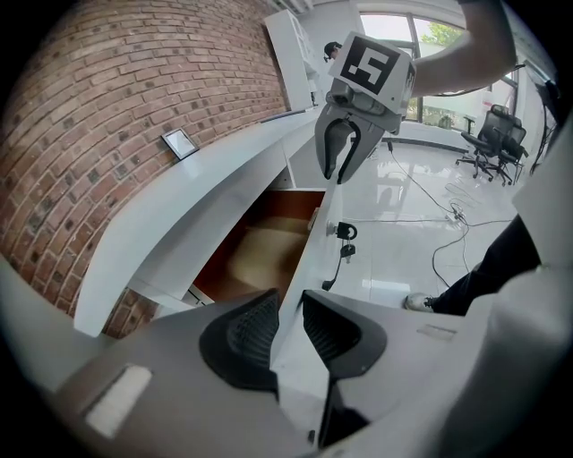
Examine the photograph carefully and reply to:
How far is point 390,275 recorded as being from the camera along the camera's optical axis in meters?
0.597

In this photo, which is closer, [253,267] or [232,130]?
[253,267]

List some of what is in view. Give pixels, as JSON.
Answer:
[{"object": "brick wall", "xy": [107, 97]}]

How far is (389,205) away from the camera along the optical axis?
935 millimetres

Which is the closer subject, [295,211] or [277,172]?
[277,172]

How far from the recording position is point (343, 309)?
66mm

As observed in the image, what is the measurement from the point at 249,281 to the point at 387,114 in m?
0.360

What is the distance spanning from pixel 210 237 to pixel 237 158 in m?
0.097

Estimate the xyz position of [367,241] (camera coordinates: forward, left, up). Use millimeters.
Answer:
(775, -492, -105)

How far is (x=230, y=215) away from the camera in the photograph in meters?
0.169

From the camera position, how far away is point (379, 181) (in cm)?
118.2

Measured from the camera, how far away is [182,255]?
11.4cm

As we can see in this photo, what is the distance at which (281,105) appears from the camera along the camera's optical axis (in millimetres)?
1115

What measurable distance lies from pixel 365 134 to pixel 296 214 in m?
0.244

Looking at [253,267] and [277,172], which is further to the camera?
[253,267]

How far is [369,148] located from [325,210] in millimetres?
112

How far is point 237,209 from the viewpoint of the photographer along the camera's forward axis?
18.0 cm

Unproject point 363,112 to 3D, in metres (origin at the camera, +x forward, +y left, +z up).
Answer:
(0.133, -0.099, 0.150)
